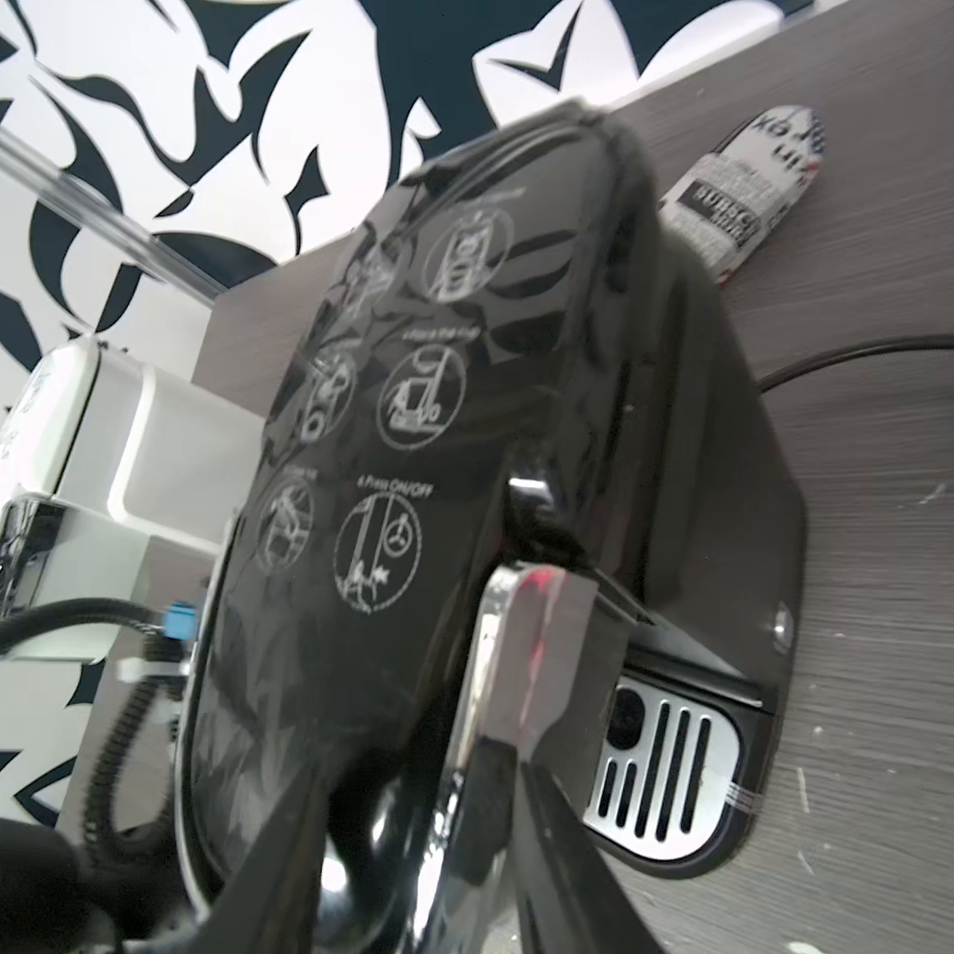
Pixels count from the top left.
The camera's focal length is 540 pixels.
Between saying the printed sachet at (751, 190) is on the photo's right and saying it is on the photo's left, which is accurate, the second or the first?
the first
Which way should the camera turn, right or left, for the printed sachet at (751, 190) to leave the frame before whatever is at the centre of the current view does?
left
